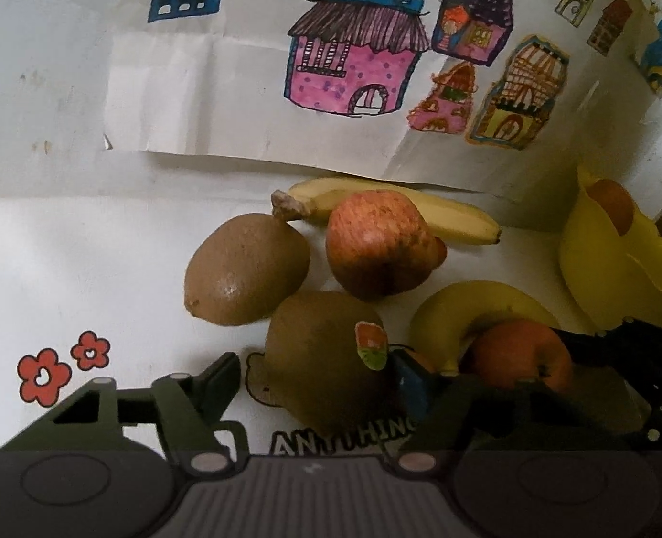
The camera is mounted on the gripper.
which is deeper the point at 426,442 or the point at 261,310 Answer: the point at 261,310
From the camera, how far is the point at 445,131? Answer: 228 millimeters
How far is the point at 359,330 from me, looking through this camera? Answer: 140 millimeters
So how far away from us is the point at 56,52 in this picture? Answer: 121 millimeters
What's the distance to the point at 393,213 from the camera position? Answer: 185 millimeters
Can you estimate how far the point at 511,39 is from the point at 393,213? Answer: 154 millimeters
How far from the point at 359,330 is the point at 261,310? Answer: 50 millimeters
